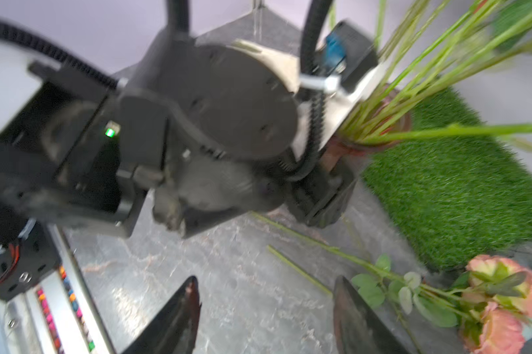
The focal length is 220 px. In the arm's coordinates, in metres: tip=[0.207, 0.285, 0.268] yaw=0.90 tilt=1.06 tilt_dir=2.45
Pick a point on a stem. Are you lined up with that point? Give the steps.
Stem: at (274, 251)
Going straight down, the gripper lands at: (255, 315)
Gap right in the picture ≈ 0.028 m
Gap up in the picture ≈ 0.081 m
Picture right, in the arm's axes = (cos(yaw), sin(yaw)) = (cos(0.90), sin(0.90)) = (0.622, 0.783)
Picture up, in the arm's axes = (-sin(yaw), cos(yaw)) = (-0.783, 0.622)
Move = gap right · picture right + gap up · picture up = 0.028 · (0.622, 0.783) + 0.081 · (-0.783, 0.622) = (-0.046, 0.072) m
Target = tip + move = (0.207, 0.285) + (-0.046, 0.072) = (0.161, 0.357) m
Length of the move = √((-0.046)² + 0.072²) = 0.085 m
Lined up (within 0.02 m)? 0.085 ≥ 0.02, so no
